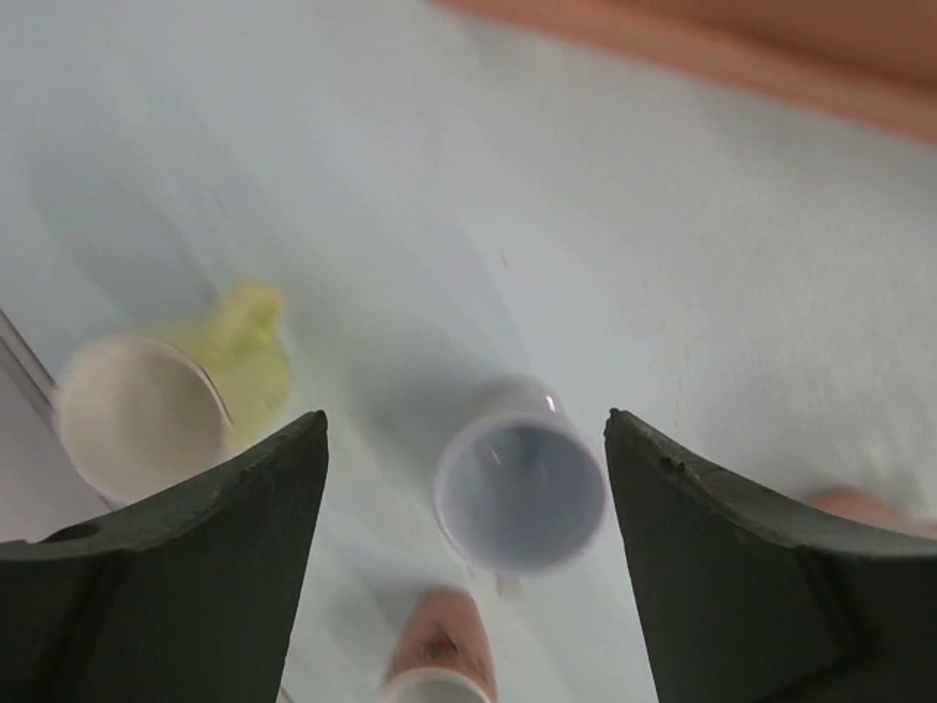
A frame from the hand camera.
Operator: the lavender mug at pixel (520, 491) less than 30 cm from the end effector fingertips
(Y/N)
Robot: Y
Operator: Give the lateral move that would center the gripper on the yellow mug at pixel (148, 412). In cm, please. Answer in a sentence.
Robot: The left/right displacement of the yellow mug at pixel (148, 412) relative to the tool tip is 15.4 cm left.
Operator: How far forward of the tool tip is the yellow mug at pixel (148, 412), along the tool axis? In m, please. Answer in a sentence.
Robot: Along the tool axis, the yellow mug at pixel (148, 412) sits beyond the tool tip by 0.072 m.
